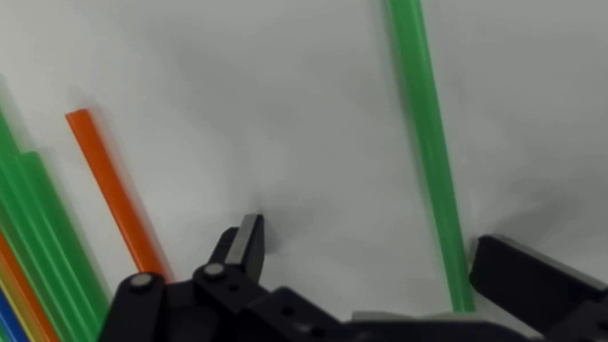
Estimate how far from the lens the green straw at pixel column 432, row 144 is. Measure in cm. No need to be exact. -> approx. 13 cm
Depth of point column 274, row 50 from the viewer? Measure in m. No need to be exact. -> approx. 0.13 m
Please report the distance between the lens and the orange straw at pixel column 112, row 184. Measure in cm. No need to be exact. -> approx. 15 cm
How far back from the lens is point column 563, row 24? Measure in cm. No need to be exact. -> approx. 11 cm
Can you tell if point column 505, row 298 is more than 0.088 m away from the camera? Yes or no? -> yes
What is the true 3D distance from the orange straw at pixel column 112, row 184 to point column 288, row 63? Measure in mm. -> approx. 85 mm
